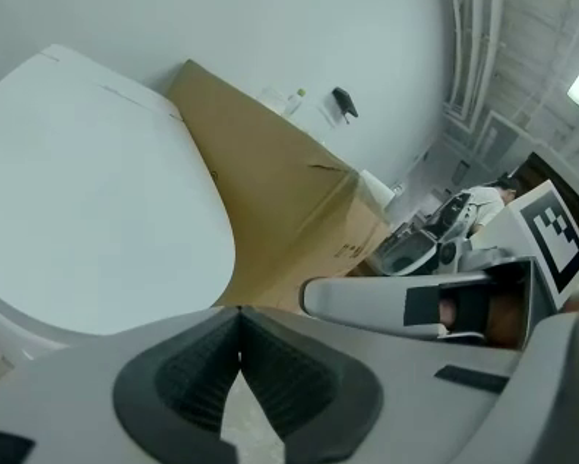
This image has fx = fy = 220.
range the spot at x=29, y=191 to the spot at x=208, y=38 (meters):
0.87
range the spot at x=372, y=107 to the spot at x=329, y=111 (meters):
0.52
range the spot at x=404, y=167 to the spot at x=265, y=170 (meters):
3.51
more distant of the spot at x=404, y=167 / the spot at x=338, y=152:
spot at x=404, y=167
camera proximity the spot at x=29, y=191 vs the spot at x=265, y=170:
spot at x=29, y=191
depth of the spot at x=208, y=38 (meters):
0.60
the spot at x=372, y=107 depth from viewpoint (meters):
1.62
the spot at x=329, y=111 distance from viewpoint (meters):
1.36
